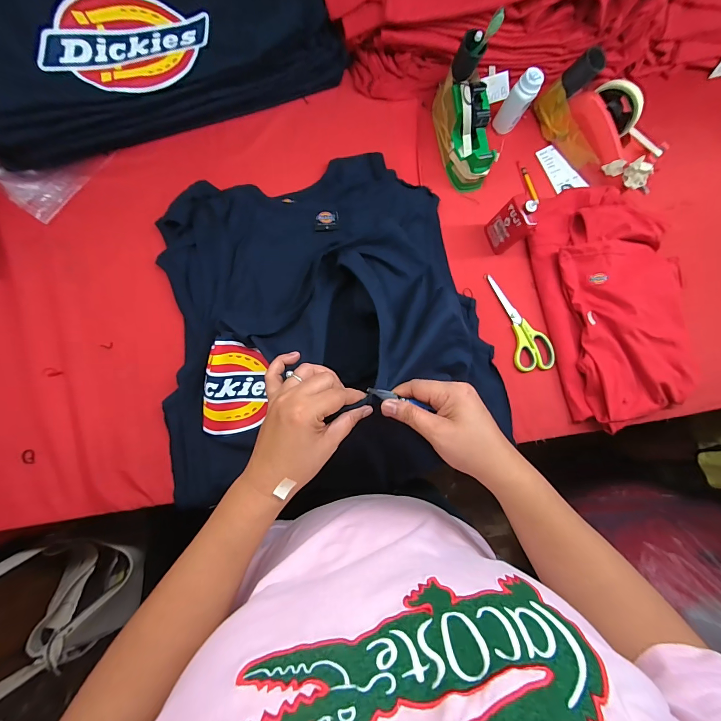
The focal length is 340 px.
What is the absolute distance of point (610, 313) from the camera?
1.940 feet

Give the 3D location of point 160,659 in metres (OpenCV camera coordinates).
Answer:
(-0.156, 0.233, 0.267)

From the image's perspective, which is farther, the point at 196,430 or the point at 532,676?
the point at 196,430

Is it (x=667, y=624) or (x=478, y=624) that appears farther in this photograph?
(x=667, y=624)

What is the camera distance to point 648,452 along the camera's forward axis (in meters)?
1.256

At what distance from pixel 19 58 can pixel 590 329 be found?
90.8 centimetres

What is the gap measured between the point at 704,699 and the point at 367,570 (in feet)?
0.821

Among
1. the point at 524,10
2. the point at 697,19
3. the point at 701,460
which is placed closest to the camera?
the point at 524,10

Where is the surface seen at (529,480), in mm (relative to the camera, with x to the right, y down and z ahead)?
(160, 113, 324)

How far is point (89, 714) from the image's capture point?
10.03 inches

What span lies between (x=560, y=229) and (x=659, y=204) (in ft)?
0.852

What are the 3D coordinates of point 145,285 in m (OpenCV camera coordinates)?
(-0.328, -0.114, 0.522)

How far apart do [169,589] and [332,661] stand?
0.578ft

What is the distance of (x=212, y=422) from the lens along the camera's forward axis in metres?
0.486

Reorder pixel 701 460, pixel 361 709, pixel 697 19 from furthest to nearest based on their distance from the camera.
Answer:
pixel 701 460 > pixel 697 19 > pixel 361 709

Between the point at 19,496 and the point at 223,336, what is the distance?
35.8 centimetres

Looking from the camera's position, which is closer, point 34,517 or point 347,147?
point 34,517

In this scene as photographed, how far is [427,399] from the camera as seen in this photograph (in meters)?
0.352

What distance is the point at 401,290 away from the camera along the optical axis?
1.757 feet

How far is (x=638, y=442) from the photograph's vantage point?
128.4cm

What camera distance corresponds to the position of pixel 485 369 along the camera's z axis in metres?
0.558

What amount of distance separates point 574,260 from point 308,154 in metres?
0.492

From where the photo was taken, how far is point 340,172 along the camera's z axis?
1.912 ft
